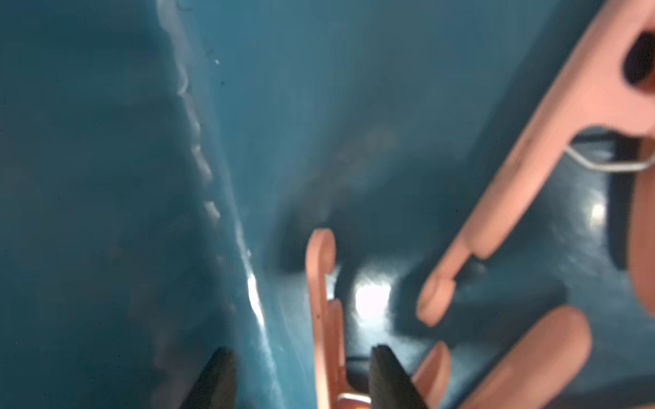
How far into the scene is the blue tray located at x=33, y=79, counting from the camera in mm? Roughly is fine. about 69 mm
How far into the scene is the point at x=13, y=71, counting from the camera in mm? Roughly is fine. about 66 mm
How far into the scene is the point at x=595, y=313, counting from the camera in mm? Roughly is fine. about 89 mm
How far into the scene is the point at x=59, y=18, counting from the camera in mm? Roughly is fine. about 72 mm
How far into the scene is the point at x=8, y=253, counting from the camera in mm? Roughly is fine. about 69 mm
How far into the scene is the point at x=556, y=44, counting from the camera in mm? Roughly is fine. about 72 mm
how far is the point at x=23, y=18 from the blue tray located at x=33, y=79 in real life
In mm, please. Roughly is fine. about 11 mm
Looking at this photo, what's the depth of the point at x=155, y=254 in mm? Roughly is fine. about 96 mm
